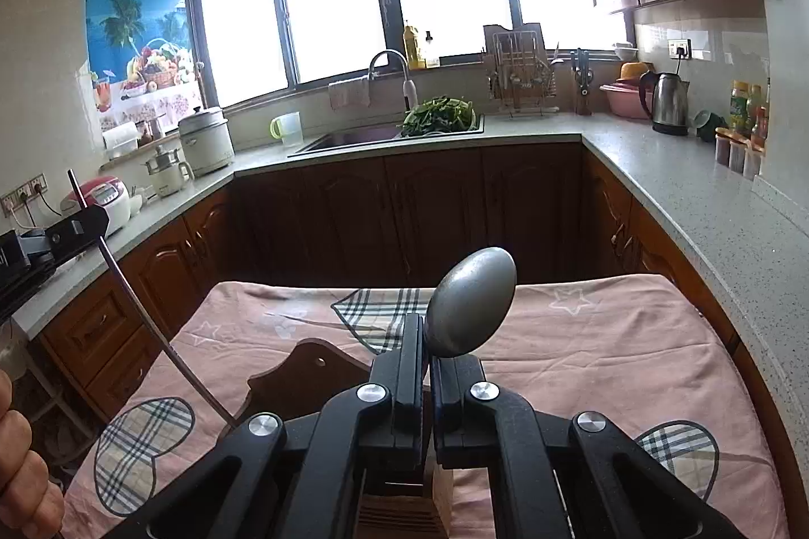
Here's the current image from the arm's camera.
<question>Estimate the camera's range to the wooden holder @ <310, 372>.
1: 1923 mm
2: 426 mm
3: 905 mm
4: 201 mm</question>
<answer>4</answer>
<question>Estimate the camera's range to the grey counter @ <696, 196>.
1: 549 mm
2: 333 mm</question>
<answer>1</answer>
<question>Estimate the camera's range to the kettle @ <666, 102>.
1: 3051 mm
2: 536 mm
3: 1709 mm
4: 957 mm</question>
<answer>4</answer>
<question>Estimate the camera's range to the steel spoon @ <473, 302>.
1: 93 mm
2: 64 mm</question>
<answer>1</answer>
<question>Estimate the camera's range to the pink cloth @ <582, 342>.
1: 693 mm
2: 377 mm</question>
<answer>2</answer>
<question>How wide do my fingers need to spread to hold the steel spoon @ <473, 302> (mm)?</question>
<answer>21 mm</answer>
